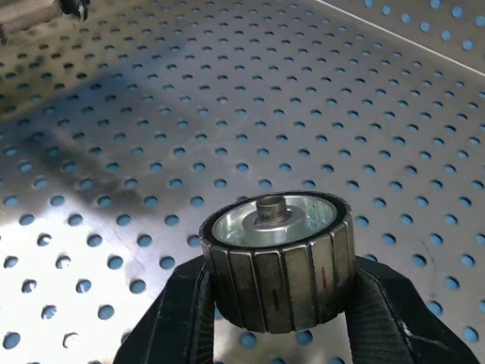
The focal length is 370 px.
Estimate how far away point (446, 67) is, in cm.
24.0
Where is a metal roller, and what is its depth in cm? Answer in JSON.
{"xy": [278, 249], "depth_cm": 7.6}
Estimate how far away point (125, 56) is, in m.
0.233
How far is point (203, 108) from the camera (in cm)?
20.7
